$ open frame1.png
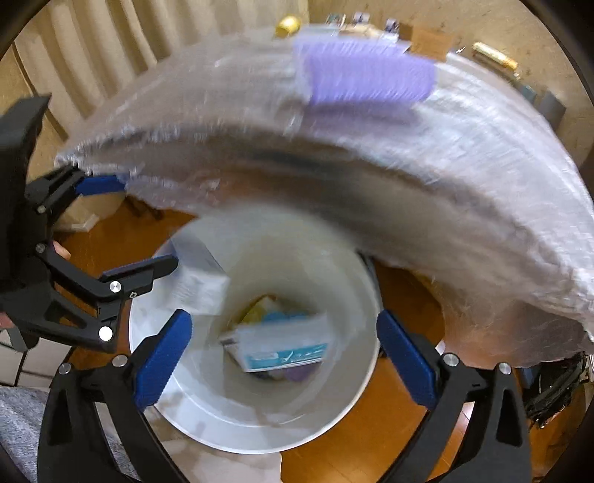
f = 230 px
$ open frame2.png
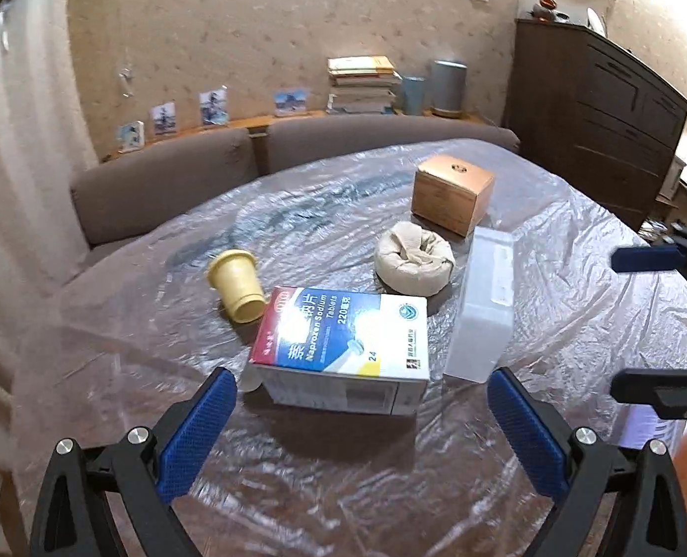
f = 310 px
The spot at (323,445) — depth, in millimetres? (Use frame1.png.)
The estimated depth of the spot at (323,445) from the camera is 361 millimetres.
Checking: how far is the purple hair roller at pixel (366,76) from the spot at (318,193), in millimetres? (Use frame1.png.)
The 3D distance between the purple hair roller at pixel (366,76) and the spot at (318,193) comes to 62 millimetres.
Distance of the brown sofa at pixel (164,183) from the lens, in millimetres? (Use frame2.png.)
Measured from the camera, the brown sofa at pixel (164,183) is 994 millimetres away.
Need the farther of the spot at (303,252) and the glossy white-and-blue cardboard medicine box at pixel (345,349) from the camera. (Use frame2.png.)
Depth comparison of the spot at (303,252) and the glossy white-and-blue cardboard medicine box at pixel (345,349): the farther is the spot at (303,252).
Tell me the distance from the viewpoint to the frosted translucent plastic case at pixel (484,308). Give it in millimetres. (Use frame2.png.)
Looking through the camera, the frosted translucent plastic case at pixel (484,308) is about 129 millimetres away.
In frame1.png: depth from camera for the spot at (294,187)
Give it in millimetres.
The spot at (294,187) is at a depth of 107 millimetres.
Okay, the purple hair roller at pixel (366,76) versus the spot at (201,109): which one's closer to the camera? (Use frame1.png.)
Of the two, the purple hair roller at pixel (366,76) and the spot at (201,109), the one nearest the camera is the purple hair roller at pixel (366,76).
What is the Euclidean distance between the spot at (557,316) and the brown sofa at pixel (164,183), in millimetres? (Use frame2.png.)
The straight-line distance between the spot at (557,316) and the brown sofa at pixel (164,183) is 1241 millimetres.
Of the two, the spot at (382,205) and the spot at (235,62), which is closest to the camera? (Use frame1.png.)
Comparing the spot at (382,205) and the spot at (235,62), the smaller distance from the camera belongs to the spot at (382,205).
